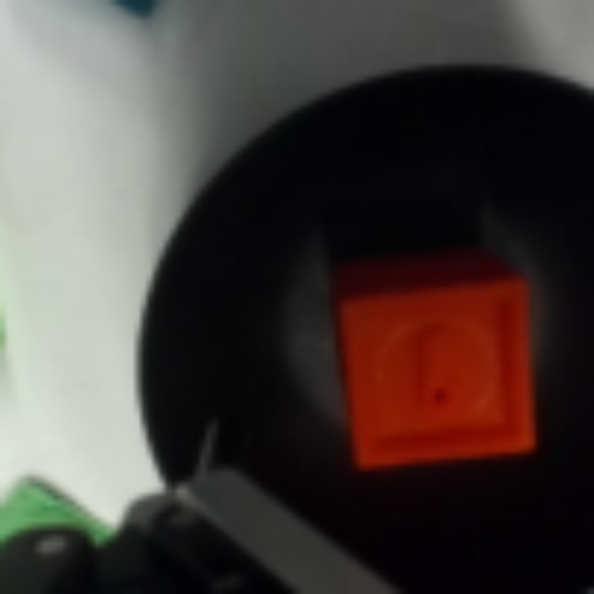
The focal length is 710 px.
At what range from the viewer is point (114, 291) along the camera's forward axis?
26.1cm

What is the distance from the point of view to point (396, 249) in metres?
0.253

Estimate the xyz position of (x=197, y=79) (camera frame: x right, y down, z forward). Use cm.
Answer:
(-3.4, -7.3, 24.5)

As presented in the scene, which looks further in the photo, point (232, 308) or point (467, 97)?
point (232, 308)

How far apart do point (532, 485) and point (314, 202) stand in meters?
0.127

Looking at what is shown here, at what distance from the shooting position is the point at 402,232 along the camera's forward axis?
0.253 meters

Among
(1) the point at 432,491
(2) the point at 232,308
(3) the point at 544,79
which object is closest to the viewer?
(3) the point at 544,79

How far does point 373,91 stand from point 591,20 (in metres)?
0.102

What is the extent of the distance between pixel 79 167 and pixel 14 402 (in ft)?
0.307

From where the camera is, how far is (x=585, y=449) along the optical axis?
0.244 metres

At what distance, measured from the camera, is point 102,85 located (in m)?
0.245

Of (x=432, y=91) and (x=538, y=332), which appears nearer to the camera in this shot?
(x=432, y=91)

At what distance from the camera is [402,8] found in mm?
241

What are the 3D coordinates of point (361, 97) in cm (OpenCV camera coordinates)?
(1.7, -5.2, 19.0)

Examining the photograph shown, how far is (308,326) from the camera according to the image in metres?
0.260

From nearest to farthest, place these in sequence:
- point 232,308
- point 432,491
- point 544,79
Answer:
point 544,79 < point 232,308 < point 432,491

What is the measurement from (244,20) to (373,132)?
61 mm

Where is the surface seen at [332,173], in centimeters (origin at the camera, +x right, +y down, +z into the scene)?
(1.2, -4.1, 23.9)

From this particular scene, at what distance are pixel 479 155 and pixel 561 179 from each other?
0.027m

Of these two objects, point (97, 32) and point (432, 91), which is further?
point (97, 32)

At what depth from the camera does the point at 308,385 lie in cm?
26.5

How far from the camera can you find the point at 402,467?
0.270 metres

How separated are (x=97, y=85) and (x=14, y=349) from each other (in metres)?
0.101
